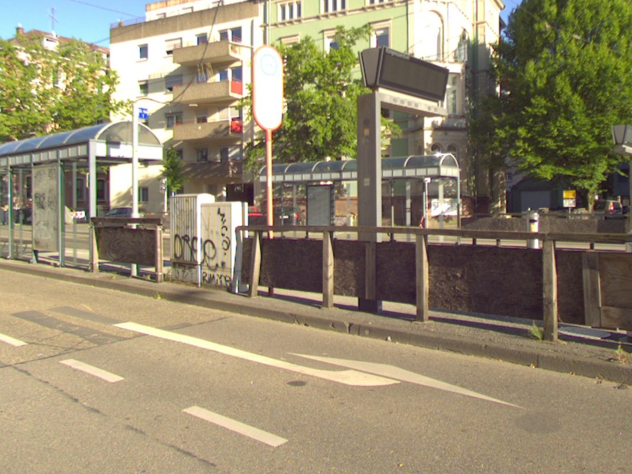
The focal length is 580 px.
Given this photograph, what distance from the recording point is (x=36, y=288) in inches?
414

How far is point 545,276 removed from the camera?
5.57 m

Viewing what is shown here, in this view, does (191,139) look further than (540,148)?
Yes

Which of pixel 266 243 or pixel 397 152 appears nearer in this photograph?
pixel 266 243

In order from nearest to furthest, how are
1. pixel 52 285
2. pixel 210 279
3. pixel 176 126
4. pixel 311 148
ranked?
pixel 210 279, pixel 52 285, pixel 311 148, pixel 176 126

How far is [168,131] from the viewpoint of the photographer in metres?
44.6

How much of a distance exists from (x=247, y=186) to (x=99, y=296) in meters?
38.5

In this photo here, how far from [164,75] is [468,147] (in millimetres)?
23630

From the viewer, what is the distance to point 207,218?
9.13 m

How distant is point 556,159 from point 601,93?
394cm

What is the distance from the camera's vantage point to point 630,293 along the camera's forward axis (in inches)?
200

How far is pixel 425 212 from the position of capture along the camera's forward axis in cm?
2019

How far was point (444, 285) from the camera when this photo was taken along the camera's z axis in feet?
20.7

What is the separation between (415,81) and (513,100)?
100 ft

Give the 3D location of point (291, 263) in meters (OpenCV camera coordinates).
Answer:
(-0.33, 0.34, 7.96)

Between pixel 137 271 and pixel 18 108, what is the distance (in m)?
40.3

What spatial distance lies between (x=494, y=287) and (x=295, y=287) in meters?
2.90

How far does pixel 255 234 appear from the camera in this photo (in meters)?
8.36

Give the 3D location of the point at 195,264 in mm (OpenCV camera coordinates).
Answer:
(-1913, 420, 9327)

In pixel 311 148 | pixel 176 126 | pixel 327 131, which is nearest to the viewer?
pixel 327 131

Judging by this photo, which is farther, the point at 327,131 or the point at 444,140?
the point at 444,140

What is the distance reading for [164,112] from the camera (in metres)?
44.7

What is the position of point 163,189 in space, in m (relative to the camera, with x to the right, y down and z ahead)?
(-9.81, -3.02, 37.70)
